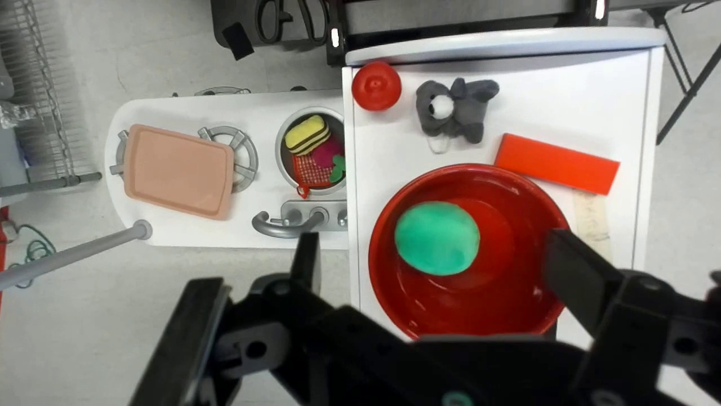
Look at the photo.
Question: If the photo were rotated 180 degrees, which side of the red pepper near 377,86 would the orange block near 557,164 be on, right or left? Answer in JSON.
Answer: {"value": "left"}

Question: If the orange block near 557,164 were in the middle of the frame, which direction, right or left, would the camera turn to put the red pepper near 377,86 there instead? Answer in JSON.
Answer: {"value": "left"}

Question: For the slowest grab of the red bowl near 507,304, should the gripper parked at the right or left edge of the picture be used? Answer in JSON.
Answer: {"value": "left"}

Question: Rotating the picture 90 degrees counterclockwise, which would sit farther left, the orange block near 557,164 or the red pepper near 377,86? Answer in JSON.
Answer: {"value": "the red pepper"}

